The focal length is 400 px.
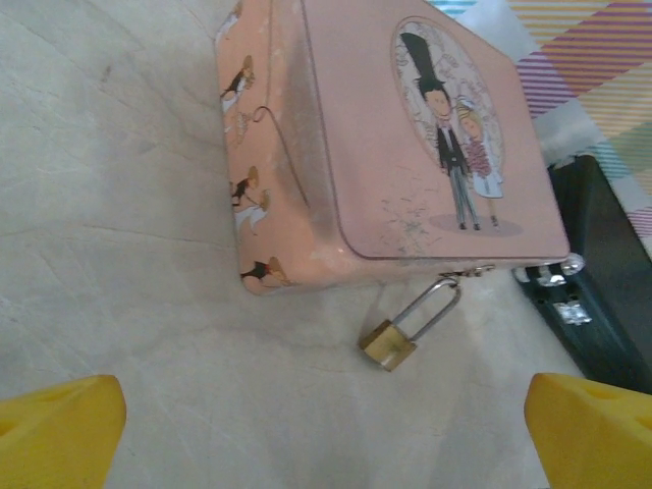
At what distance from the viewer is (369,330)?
0.888 ft

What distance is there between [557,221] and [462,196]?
0.438 ft

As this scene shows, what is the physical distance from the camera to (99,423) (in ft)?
0.276

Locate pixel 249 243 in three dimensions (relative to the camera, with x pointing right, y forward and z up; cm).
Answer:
(-3.8, 21.2, 0.1)

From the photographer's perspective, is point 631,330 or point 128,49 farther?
point 631,330

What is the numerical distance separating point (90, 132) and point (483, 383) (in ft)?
1.106

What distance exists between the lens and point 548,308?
1.376ft

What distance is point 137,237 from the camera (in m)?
0.190

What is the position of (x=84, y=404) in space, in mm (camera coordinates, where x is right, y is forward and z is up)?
(-47, 79, -32)

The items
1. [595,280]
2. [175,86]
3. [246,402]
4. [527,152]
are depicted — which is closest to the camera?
[246,402]

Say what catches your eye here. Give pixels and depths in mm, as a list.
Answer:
- pink box (336,143): 169 mm
- black case (601,276): 393 mm
- small brass padlock (387,345): 253 mm
- pale tabletop (113,234): 184 mm

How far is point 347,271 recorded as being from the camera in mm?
168

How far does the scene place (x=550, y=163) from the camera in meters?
0.562

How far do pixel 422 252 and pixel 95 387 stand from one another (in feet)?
0.470

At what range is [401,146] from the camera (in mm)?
199

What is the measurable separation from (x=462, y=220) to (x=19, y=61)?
22.6 cm

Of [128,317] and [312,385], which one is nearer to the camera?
[128,317]

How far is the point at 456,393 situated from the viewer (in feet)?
1.024
